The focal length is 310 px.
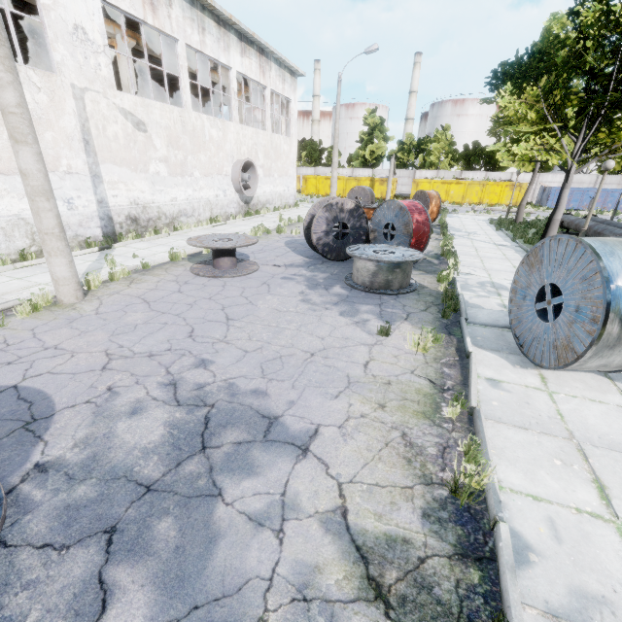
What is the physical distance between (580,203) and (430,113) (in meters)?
47.2

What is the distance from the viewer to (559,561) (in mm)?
2494

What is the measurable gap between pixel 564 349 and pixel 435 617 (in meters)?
4.01

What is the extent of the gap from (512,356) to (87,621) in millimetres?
6120

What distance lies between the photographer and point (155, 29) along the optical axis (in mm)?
12742

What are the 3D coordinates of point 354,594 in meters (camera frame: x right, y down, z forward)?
(0.31, 2.06, 2.26)

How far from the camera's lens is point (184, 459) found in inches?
129

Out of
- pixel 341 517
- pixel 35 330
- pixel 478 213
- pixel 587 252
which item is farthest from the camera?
pixel 478 213

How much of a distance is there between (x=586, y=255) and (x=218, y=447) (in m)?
5.32

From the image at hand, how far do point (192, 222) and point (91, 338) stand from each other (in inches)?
482

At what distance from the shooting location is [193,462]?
3.24m

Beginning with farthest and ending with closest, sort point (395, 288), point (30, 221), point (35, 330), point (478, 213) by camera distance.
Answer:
point (478, 213) → point (30, 221) → point (395, 288) → point (35, 330)

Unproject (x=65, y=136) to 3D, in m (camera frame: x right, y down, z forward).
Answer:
(-8.07, -5.74, 10.23)

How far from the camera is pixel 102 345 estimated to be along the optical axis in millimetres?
5305

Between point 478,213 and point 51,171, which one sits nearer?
point 51,171

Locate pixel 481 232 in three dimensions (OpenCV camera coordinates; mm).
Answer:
(9769, -4481, 17812)

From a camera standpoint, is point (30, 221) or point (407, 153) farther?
point (407, 153)

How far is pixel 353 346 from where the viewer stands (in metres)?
5.53

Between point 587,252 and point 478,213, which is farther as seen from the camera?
point 478,213

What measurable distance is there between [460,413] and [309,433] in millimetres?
1993

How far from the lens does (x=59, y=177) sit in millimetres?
10266

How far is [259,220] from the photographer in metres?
19.8

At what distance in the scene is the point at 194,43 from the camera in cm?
1451
